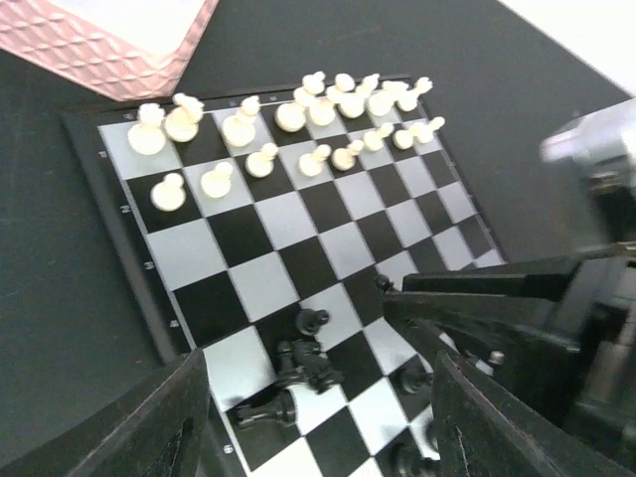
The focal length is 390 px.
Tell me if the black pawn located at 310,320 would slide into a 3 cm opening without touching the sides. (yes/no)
yes
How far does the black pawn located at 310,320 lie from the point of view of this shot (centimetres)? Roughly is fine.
22 cm
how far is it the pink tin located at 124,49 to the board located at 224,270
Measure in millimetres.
123 mm
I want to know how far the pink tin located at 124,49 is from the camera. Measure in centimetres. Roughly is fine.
19 cm
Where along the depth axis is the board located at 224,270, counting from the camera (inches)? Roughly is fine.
8 in
